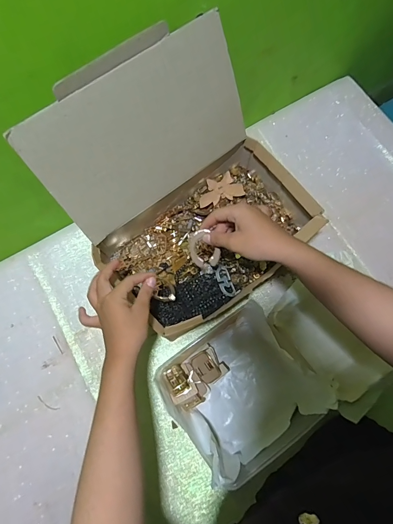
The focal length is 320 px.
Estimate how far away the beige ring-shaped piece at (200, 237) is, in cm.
44.6
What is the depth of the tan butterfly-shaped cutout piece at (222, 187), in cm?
58.6
